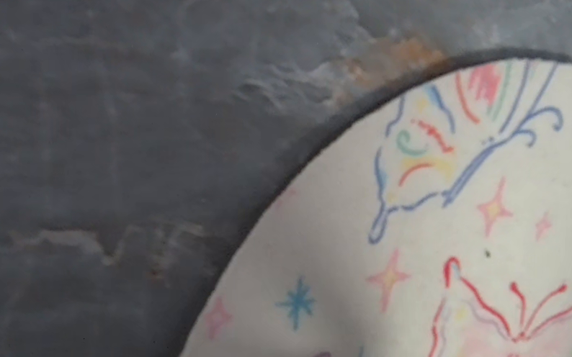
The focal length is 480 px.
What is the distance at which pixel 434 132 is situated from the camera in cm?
9.9

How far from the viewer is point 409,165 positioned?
99mm

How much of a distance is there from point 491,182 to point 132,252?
0.08 m

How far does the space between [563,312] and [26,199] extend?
13.2 centimetres

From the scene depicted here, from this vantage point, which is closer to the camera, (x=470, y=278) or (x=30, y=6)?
(x=30, y=6)

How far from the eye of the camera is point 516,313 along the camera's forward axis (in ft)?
0.40

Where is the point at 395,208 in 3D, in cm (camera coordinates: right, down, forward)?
(2.2, 0.6, 9.9)

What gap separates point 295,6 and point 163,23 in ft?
0.07

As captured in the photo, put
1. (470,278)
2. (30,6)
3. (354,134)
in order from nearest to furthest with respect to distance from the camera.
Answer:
(30,6)
(354,134)
(470,278)

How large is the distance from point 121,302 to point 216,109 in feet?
0.12

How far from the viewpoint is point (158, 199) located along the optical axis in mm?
81

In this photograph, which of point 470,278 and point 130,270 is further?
point 470,278

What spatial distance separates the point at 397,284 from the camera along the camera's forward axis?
10.4cm

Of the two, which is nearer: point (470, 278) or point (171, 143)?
point (171, 143)

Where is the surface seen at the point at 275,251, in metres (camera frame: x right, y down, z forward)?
(-0.002, 0.013, 0.091)

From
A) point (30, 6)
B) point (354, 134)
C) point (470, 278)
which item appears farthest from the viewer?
point (470, 278)

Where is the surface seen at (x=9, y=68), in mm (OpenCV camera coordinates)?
(-39, -14, 68)

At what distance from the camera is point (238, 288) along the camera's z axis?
0.293 feet

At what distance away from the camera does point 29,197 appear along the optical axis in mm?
72

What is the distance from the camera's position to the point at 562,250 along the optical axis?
0.12 m

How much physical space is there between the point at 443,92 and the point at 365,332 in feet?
0.16

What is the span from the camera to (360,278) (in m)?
0.10

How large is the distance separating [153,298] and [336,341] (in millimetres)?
40
